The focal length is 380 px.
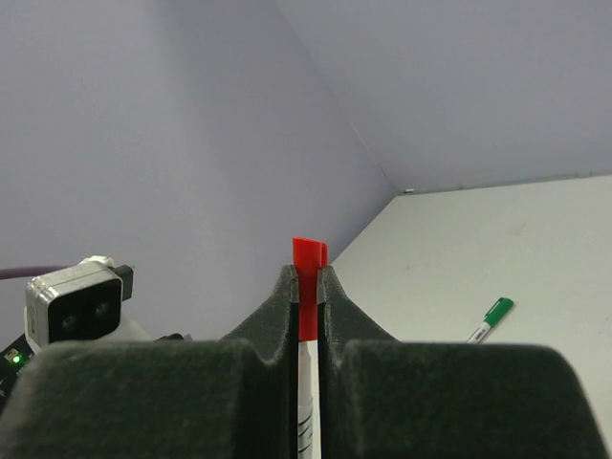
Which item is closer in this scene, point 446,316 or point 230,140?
point 446,316

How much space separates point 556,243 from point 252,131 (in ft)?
1.87

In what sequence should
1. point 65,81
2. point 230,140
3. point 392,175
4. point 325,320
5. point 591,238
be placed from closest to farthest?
point 325,320 → point 591,238 → point 65,81 → point 230,140 → point 392,175

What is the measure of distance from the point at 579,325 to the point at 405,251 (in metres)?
0.33

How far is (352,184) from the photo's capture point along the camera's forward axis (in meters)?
0.88

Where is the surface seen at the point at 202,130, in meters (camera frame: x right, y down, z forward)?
(-0.213, -0.201, 0.726)

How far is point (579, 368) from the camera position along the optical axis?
1.069 ft

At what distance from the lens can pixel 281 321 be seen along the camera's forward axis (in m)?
0.09

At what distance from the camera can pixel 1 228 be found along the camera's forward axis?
1.940 ft

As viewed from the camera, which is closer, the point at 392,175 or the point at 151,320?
the point at 151,320

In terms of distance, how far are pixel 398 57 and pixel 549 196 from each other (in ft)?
1.12

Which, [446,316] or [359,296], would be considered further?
[359,296]

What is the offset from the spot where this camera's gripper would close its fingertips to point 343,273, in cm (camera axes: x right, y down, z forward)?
(6.4, 6.3, 60.1)

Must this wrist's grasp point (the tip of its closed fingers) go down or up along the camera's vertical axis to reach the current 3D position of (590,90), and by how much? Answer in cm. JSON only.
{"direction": "up", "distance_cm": 20.4}

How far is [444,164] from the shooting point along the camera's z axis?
75.9 centimetres

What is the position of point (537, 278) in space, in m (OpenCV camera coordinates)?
(0.267, 0.052, 0.441)

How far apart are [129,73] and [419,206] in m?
0.61

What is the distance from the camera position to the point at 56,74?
61.5cm

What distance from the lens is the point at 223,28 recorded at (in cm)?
73.4

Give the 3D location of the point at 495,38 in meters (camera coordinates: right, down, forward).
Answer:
(0.259, -0.276, 0.523)

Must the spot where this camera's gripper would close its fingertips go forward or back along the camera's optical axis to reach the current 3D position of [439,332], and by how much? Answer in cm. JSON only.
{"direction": "forward", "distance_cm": 32.0}

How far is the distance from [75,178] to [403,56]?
60.4 cm

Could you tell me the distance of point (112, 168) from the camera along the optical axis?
659 millimetres

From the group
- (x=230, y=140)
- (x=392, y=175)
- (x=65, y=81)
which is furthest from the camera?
(x=392, y=175)

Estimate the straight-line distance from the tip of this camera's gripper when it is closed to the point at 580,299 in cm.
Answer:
36.9

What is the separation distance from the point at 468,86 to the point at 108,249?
0.67 metres

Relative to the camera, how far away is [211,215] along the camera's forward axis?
74.0 centimetres
